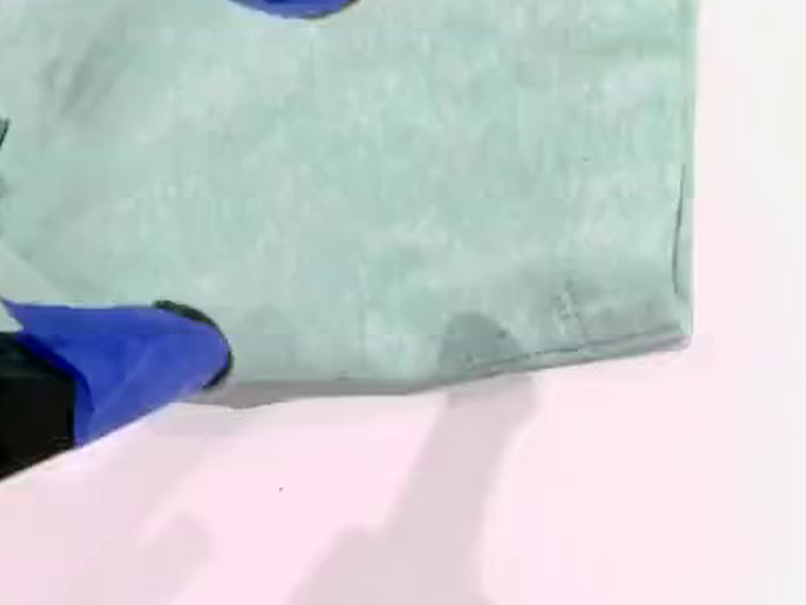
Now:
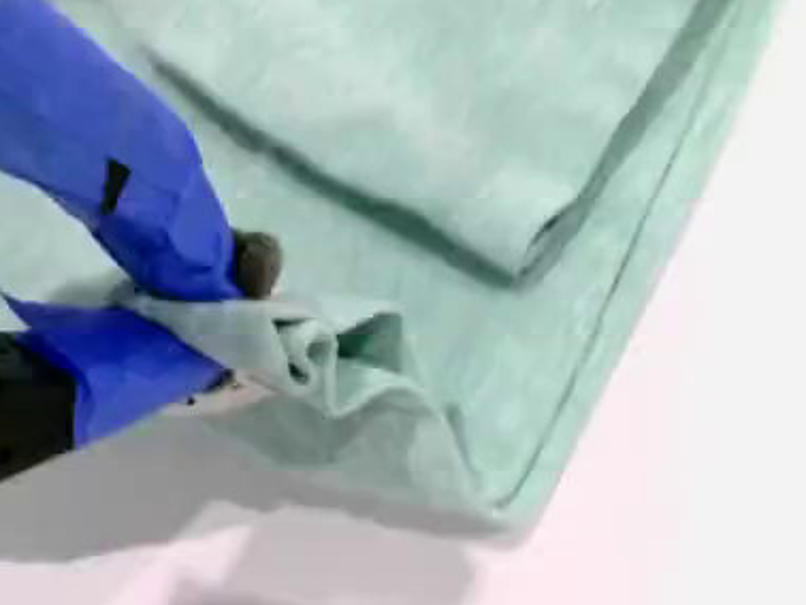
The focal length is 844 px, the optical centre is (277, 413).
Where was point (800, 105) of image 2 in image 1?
[775, 12]
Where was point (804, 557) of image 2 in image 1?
out of view
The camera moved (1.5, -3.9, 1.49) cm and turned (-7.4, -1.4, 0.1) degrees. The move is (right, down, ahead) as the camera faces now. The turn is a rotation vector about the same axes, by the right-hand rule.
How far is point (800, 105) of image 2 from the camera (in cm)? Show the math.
Same point in image 1: (775, 12)
Lens distortion: small
With the camera's turn undone = (775, 12) rotated by (7.4, 1.4, -0.1) degrees = (842, -140)
Parallax in y = -140 - 105 = -245 px
Pixels from centre = -140 - 413 = -553 px
Depth = (focal length × move down - pixels from centre × move ahead) / parallax = (844 × (-3.9) - (-553) × 1.49) / (-245) = (-3291.6 - (-823.97)) / (-245) = -2467.63 / (-245) = 10.1 cm
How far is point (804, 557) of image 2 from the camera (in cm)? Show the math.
Same point in image 1: out of view, so can't triangulate
Depth by eye ≈ 9.4 cm
